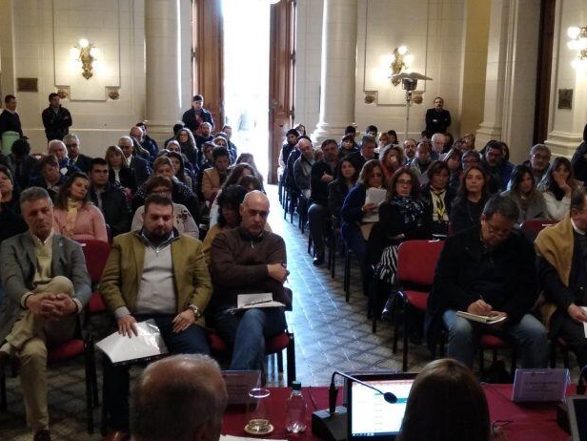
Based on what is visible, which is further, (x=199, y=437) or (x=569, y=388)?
(x=569, y=388)

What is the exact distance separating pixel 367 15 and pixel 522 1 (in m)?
3.65

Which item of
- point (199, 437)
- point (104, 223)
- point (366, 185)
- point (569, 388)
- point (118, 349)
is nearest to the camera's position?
point (199, 437)

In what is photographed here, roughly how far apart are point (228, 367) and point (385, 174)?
10.7ft

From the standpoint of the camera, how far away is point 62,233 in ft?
19.8

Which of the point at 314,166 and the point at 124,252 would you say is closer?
the point at 124,252

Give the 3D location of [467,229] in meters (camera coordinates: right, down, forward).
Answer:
(1.09, 0.06, 4.91)

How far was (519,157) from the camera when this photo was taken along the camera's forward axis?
13170 mm

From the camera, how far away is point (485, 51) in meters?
15.5

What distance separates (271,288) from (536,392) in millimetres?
2119

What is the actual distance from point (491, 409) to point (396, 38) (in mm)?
13202

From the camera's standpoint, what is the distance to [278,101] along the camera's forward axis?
52.6ft

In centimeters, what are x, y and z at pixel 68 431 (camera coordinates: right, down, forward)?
(-132, 124, 459)

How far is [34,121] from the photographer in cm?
1540

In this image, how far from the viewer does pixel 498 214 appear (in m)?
4.69

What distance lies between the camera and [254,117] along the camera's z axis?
74.4 feet

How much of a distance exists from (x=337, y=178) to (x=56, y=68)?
883 centimetres

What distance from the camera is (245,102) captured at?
22454 millimetres

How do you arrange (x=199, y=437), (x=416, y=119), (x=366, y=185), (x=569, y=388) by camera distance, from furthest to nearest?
(x=416, y=119) → (x=366, y=185) → (x=569, y=388) → (x=199, y=437)

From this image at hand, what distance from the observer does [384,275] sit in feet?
21.0

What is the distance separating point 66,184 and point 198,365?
452cm

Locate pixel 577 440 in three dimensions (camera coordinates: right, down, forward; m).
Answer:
(1.03, 0.80, 2.87)

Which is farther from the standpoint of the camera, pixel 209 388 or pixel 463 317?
pixel 463 317
